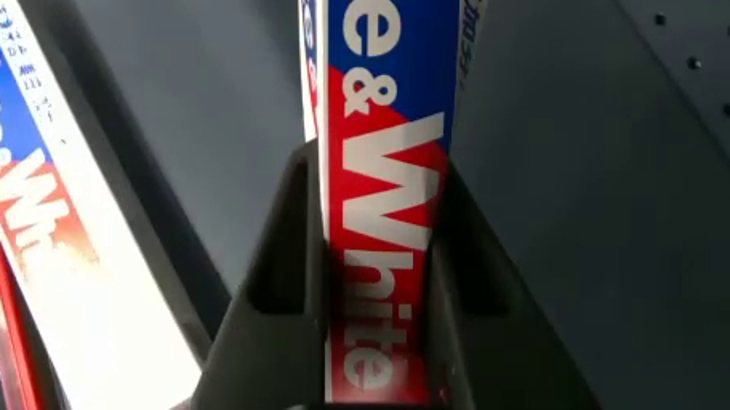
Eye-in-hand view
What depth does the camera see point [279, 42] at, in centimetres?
~23.8 centimetres
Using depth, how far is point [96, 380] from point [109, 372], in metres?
~0.004 metres
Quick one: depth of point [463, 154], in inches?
~9.2 inches
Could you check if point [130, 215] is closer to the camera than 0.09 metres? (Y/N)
N
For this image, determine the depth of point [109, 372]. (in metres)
~0.145 metres
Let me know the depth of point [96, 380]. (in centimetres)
~14.4 centimetres
